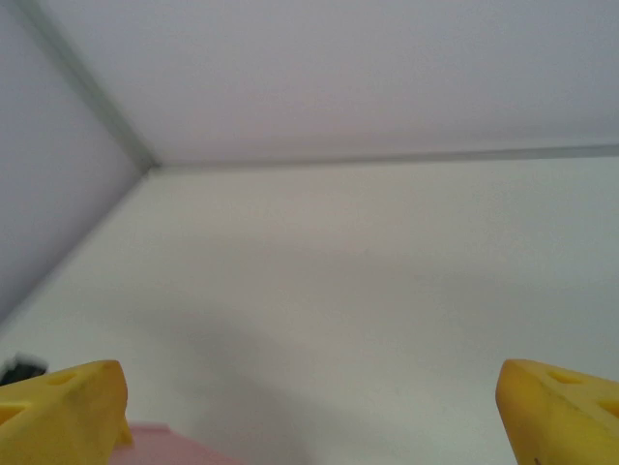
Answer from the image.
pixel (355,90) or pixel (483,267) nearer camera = pixel (483,267)
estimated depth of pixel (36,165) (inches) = 28.0
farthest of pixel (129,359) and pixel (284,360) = pixel (129,359)
